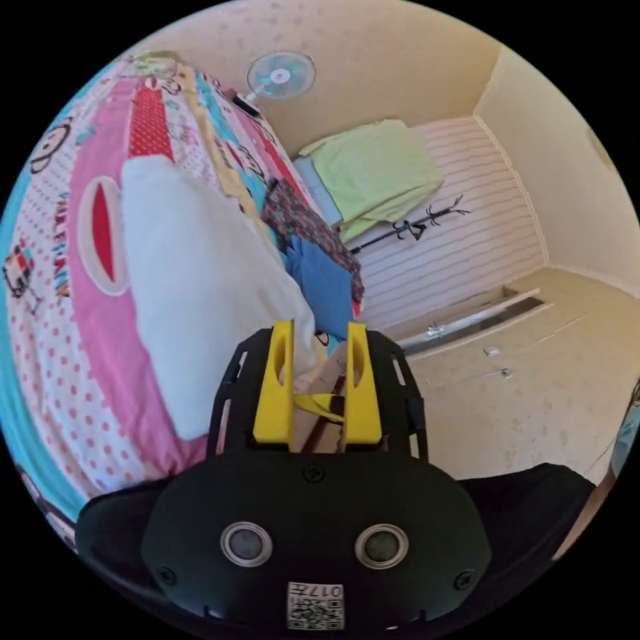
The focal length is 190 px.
**Question:** For my depth test, please say which of the point at (324, 187) and the point at (422, 311) is the farther object.
**Answer:** point at (422, 311)

**Question:** How distant is the point at (325, 284) from the point at (324, 187) (m)?
**Answer:** 1.52

**Question:** How far from the camera would you say the point at (446, 218) is (m)?
**Answer:** 1.62

**Question:** Can you tell if the point at (332, 219) is more than 4 m away from the camera? Answer yes or no.
**Answer:** No.

**Question:** The point at (325, 284) and the point at (475, 334): which is further from the camera?
**Answer:** point at (475, 334)

**Question:** What's the length of the vector from the point at (381, 283) to the point at (475, 334) (m)?
**Answer:** 1.23

**Question:** From this vantage point, how far off is the point at (381, 283) (m)?
**Answer:** 2.19

